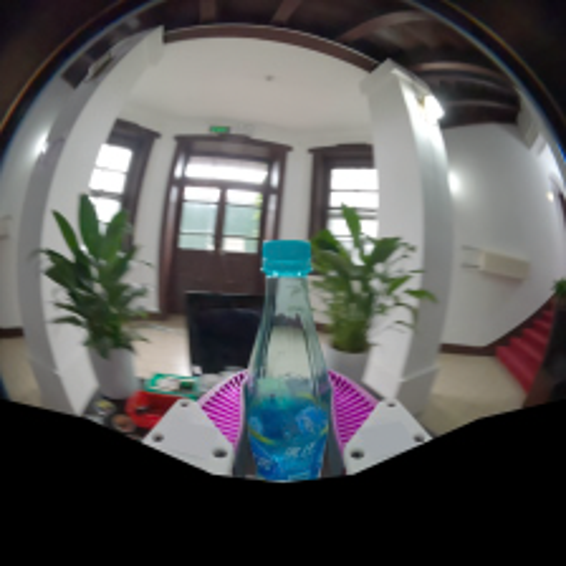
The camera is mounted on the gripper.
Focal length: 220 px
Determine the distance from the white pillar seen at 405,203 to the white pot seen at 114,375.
Roughly 152.2 centimetres.
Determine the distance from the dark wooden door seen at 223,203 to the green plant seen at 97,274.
Roughly 335.8 centimetres.
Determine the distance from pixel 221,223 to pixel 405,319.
Roughly 316.3 centimetres.
